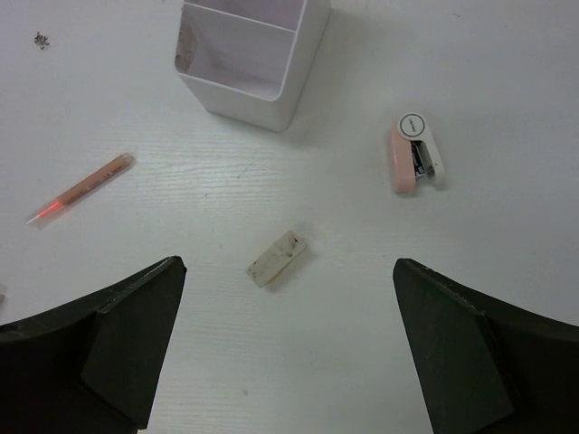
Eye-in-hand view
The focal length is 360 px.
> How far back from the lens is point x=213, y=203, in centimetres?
Approximately 33.9 centimetres
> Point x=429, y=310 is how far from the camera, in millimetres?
Approximately 111 millimetres
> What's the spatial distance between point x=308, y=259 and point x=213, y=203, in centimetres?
Approximately 10.4 centimetres
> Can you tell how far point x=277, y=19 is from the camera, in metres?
Approximately 0.331 metres
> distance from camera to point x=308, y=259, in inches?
Approximately 12.7 inches
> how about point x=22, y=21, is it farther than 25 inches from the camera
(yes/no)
No
